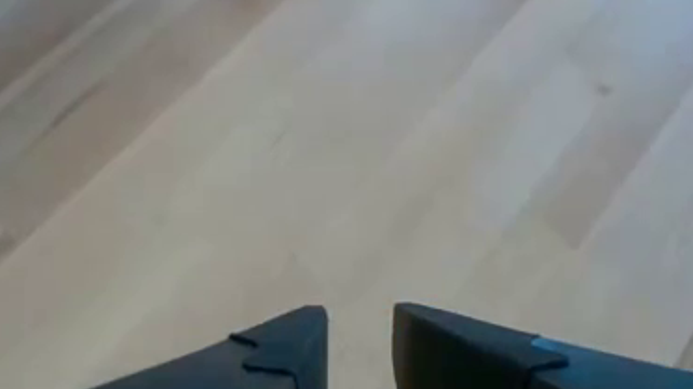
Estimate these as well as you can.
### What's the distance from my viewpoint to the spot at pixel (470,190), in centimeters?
45.1

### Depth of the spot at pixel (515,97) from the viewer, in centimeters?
48.6

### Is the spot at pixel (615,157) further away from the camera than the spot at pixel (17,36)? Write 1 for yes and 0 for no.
1

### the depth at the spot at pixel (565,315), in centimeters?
43.6

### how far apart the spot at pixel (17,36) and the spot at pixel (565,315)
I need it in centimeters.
43.6

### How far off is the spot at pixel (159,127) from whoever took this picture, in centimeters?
41.6

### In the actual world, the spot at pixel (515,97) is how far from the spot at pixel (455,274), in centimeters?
15.3

